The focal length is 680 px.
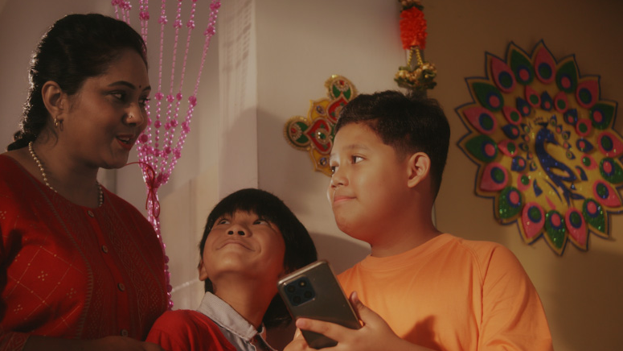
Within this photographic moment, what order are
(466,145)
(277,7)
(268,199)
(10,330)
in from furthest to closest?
(466,145) → (277,7) → (268,199) → (10,330)

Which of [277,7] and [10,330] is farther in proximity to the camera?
[277,7]

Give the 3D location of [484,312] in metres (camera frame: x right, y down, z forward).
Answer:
(0.29, 0.23, 1.13)

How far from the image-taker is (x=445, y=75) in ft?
6.71

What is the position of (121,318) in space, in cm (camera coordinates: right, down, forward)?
(-31, 24, 111)

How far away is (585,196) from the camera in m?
2.17

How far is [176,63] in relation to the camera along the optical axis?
219cm

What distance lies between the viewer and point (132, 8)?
2492 mm

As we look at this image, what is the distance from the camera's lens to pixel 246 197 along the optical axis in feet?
4.59

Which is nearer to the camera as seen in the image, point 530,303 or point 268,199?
point 530,303

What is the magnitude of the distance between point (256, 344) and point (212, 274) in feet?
0.52

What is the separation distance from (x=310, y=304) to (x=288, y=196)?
2.04ft

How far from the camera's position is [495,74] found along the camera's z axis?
2.14 m

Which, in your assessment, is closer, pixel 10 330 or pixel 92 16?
pixel 10 330

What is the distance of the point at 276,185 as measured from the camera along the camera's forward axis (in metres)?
1.57

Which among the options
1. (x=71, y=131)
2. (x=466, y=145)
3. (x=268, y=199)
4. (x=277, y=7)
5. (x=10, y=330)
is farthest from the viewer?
(x=466, y=145)

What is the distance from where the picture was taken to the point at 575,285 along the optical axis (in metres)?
2.09

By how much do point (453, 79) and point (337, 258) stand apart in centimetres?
76

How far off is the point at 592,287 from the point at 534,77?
0.70 metres

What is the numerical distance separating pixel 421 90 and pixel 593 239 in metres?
0.82

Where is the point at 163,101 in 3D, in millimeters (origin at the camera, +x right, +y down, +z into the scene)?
(-480, -238, 2208)

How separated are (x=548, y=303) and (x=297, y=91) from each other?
101 cm

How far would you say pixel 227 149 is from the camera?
1.69 meters
